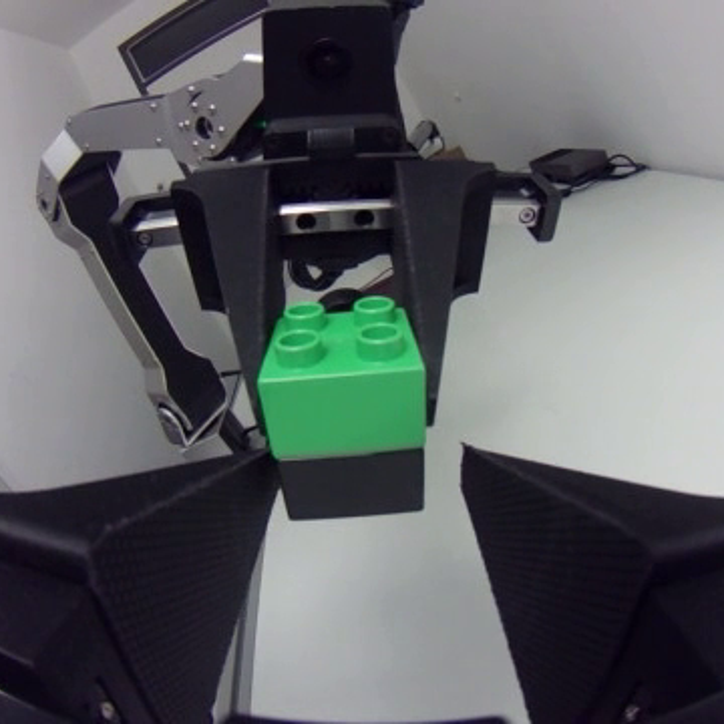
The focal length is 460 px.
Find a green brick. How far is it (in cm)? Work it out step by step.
Location: (342, 373)
Opposite edges: (257, 385), (424, 370)
Size in the image = sqrt((424 - 257)^2 + (385 - 370)^2) = 168 px
Real size: about 3.1 cm
Depth = focal length * real size / size in the image = 460 * 3.1 / 168 = 8.5 cm
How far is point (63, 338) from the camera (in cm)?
121.3
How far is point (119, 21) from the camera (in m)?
1.687
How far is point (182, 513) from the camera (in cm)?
7.0
